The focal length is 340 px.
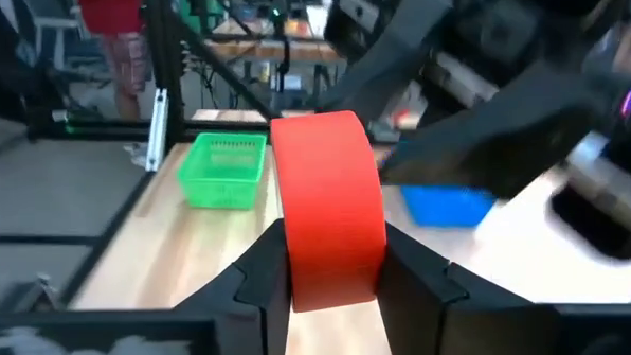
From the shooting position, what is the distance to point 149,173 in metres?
0.557

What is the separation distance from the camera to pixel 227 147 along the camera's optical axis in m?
0.586

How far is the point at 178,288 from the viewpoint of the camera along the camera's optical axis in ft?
1.191

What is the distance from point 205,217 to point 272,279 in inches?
16.89

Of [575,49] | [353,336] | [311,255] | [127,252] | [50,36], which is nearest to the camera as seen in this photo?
[311,255]

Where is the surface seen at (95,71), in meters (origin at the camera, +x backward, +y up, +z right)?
(-2.385, 0.753, -1.563)

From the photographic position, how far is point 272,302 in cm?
6.7

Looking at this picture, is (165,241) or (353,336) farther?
(165,241)

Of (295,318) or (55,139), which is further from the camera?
(55,139)

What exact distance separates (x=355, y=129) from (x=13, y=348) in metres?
0.081

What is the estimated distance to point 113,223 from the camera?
1.459ft

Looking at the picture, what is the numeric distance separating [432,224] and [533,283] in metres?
0.136

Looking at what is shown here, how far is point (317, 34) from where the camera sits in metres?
1.784

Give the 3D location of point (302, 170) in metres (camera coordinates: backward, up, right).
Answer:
(-0.087, 0.002, -0.003)

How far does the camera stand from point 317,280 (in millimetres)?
88

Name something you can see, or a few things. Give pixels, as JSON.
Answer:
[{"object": "red band", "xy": [326, 277]}]

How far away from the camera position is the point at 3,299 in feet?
0.896

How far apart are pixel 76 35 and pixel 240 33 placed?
4.794ft
